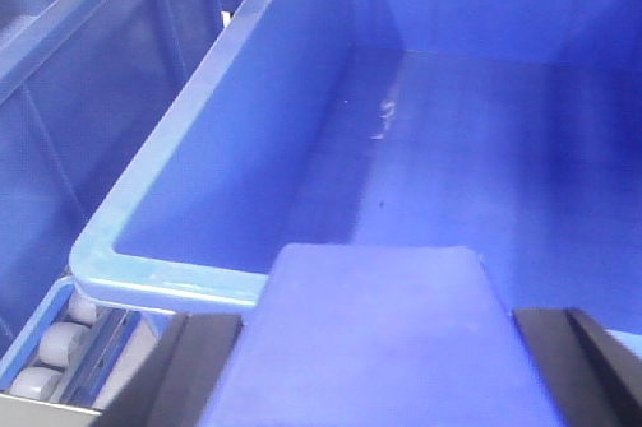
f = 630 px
**Question:** I'd like to know the width of the white rollers seen at <51, 342>. Tell me briefly.
**Answer:** About 2.6 centimeters, judging by the image.

**Question:** Tell me the distance between the camera and the blue bin seen at <161, 268>. Tell me briefly.
**Answer:** That's 27.2 centimeters.

